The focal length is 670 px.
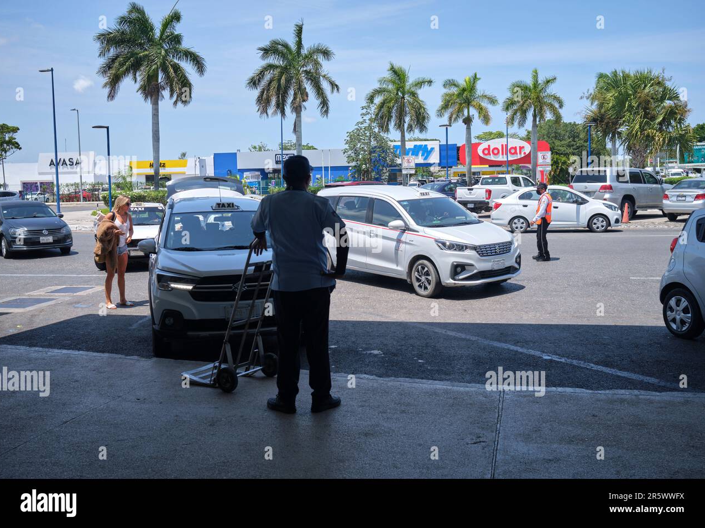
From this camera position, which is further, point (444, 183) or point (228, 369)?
point (444, 183)

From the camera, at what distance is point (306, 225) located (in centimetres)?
511

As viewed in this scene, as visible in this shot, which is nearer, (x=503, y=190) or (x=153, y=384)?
(x=153, y=384)

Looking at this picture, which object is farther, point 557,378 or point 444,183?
point 444,183

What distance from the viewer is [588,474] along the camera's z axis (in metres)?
4.22

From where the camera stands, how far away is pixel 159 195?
40495 millimetres

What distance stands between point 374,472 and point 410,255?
746 cm

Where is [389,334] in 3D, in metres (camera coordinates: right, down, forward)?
(0.47, 0.90, 8.63)

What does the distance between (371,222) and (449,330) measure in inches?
159

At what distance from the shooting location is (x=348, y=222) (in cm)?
1275

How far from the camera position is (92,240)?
2434 centimetres

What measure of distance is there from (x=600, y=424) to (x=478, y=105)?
49293 millimetres

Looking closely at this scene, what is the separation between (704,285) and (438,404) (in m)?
3.86

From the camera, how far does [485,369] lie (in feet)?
22.7

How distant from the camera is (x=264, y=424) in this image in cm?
515

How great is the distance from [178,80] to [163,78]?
2.94 ft

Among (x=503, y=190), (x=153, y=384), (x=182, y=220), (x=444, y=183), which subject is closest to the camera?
(x=153, y=384)

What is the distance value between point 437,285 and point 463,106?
43296 mm

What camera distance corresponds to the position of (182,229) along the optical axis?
847 centimetres

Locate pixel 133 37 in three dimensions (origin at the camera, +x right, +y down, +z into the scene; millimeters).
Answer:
(-12931, -13371, 39807)

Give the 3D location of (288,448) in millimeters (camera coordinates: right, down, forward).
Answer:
(-440, 1276, 4664)

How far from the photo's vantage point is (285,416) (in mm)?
5316

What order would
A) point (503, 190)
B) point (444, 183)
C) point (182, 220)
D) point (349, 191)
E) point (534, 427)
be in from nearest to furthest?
point (534, 427) < point (182, 220) < point (349, 191) < point (503, 190) < point (444, 183)
